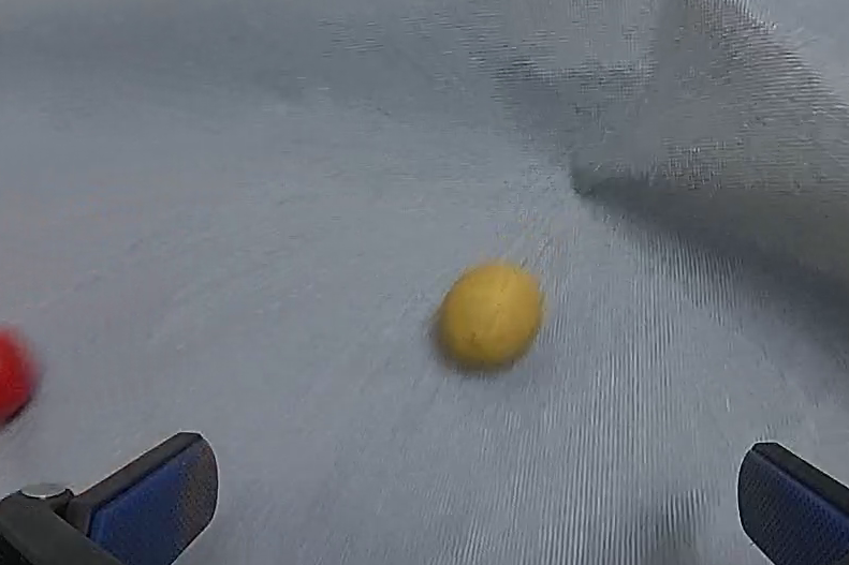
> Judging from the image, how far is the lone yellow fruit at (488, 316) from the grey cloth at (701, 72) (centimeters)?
9.1 cm
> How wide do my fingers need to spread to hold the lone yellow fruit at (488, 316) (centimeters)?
2.7 cm
